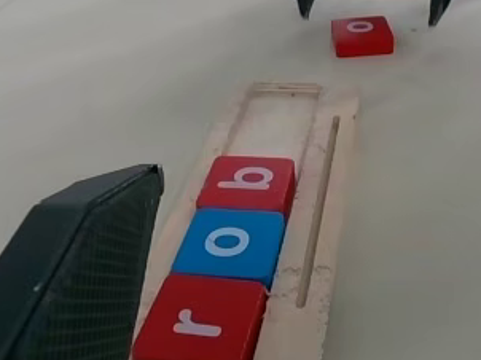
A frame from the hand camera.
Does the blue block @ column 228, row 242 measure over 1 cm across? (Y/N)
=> Y
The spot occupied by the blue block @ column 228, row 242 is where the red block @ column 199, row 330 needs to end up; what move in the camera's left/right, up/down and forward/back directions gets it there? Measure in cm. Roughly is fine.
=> 0 cm to the right; 2 cm up; 3 cm forward
